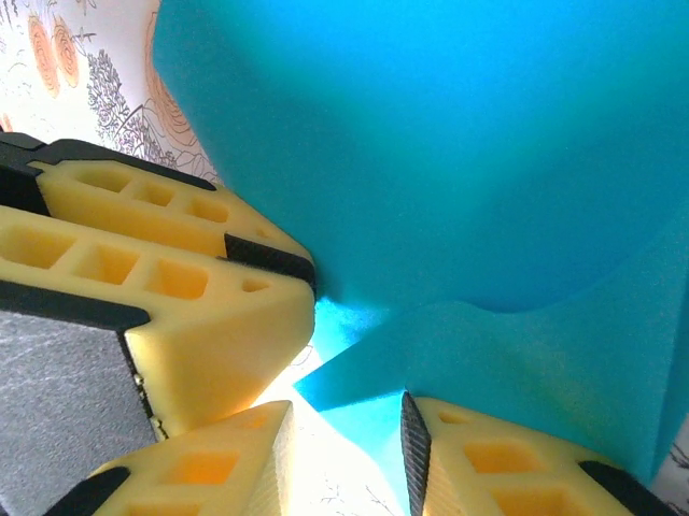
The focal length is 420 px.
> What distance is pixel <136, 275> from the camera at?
7.2 cm
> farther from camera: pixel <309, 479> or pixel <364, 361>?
pixel <309, 479>
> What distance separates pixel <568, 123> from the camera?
5.4 cm
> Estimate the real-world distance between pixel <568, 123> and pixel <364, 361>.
6.6 cm
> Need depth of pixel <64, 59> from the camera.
19.5 cm
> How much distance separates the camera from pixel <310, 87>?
8.6 cm
